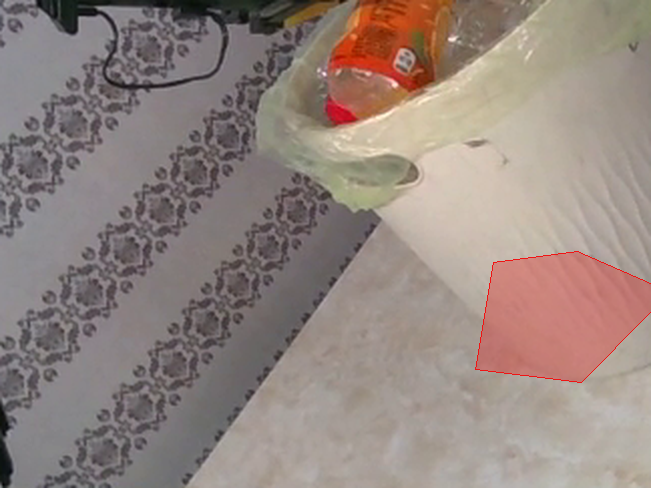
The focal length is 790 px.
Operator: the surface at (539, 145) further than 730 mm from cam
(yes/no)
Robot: No
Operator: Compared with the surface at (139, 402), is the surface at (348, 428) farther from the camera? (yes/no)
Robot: No
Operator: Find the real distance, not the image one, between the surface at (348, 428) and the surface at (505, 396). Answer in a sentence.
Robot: The distance is about 170 mm.
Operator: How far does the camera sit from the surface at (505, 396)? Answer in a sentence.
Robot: The depth is 663 mm.
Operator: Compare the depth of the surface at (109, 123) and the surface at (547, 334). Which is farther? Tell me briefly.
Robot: Looks like the surface at (109, 123).
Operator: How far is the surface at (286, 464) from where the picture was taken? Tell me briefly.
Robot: About 787 mm from the camera.
